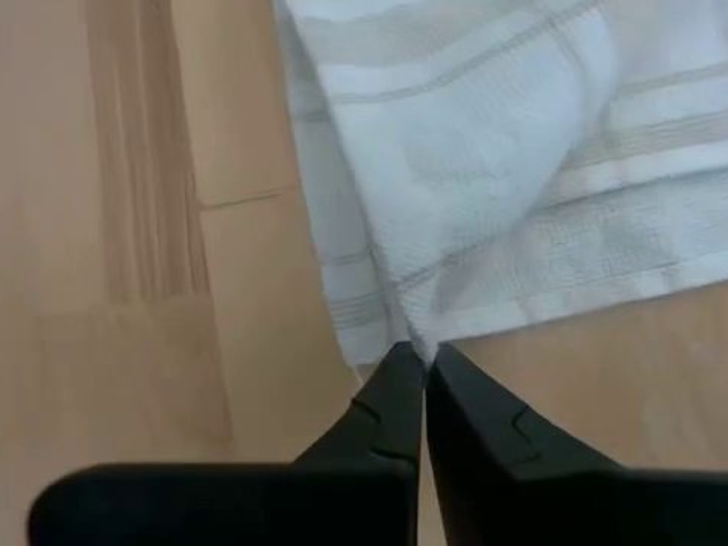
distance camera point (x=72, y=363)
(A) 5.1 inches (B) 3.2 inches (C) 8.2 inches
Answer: (A) 5.1 inches
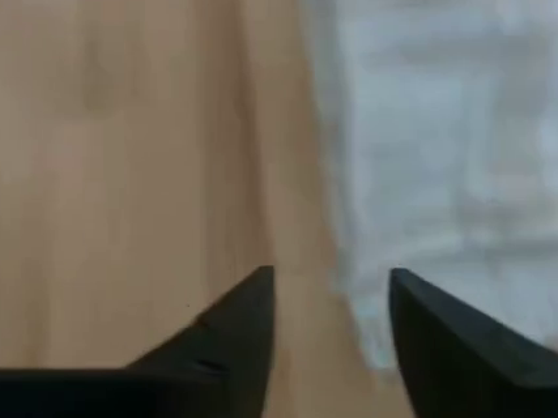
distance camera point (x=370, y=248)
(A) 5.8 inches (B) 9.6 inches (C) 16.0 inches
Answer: (A) 5.8 inches
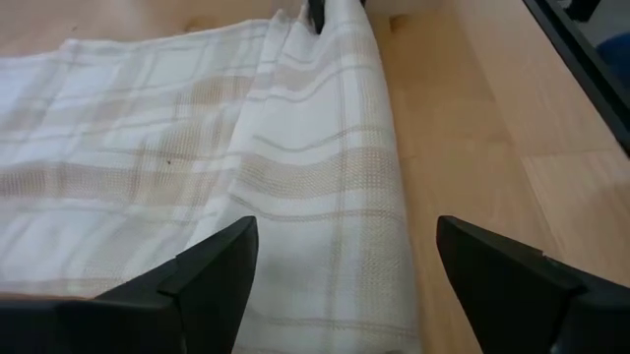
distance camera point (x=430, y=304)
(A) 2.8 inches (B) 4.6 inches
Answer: (B) 4.6 inches
